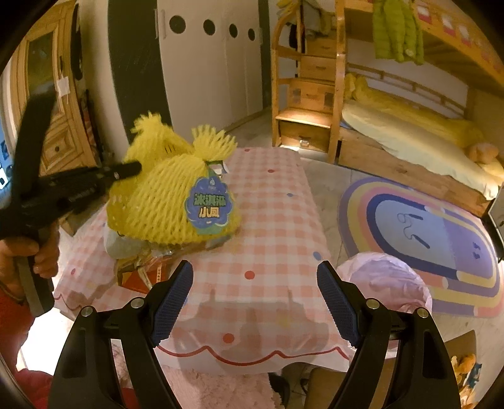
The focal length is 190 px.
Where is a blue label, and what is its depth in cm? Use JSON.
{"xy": [209, 205], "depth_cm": 22.2}
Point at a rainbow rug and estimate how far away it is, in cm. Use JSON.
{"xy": [401, 220], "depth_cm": 84.1}
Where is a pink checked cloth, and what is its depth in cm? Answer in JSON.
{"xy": [254, 313], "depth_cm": 19.2}
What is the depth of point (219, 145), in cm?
22.3
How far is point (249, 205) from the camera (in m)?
0.327
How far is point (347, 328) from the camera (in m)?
0.067
